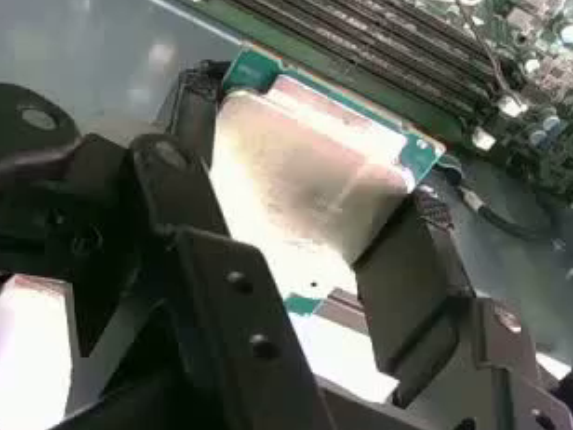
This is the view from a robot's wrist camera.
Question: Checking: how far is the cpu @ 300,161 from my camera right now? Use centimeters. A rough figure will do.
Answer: 15 cm

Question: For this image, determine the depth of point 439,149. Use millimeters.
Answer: 153 mm

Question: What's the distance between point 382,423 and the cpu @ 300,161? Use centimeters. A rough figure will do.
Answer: 7 cm

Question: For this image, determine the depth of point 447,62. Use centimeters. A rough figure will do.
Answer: 33 cm

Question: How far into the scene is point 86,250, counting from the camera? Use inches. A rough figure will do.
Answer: 4 in

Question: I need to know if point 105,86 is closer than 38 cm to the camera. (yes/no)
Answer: Yes

